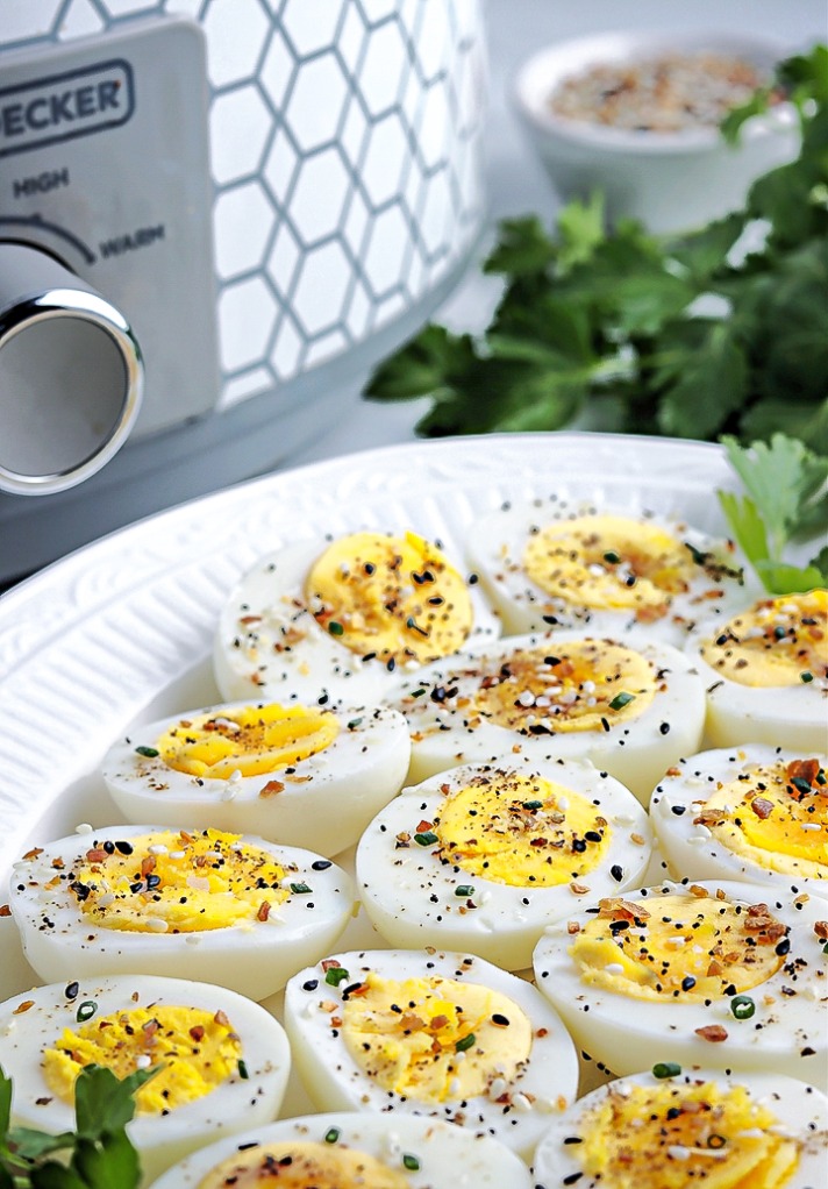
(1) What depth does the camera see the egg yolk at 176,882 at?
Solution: Looks like 36.5 centimeters.
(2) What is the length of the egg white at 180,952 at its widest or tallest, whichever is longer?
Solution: Somewhere around 5.4 centimeters.
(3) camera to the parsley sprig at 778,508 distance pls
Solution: 43.6 centimeters or so.
